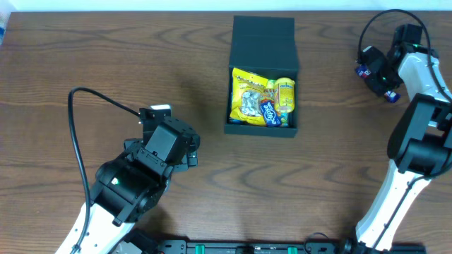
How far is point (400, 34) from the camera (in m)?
0.782
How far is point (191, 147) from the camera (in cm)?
62.9
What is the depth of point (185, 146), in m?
0.502
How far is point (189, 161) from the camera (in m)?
0.637
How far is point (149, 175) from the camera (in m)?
0.485
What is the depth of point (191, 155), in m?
0.634
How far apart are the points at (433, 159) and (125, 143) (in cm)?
55.1
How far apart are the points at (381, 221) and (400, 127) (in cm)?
19.2
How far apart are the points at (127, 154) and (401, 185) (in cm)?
51.5
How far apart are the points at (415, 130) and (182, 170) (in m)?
0.417
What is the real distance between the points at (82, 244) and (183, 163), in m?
0.240
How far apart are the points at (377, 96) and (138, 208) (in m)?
0.714
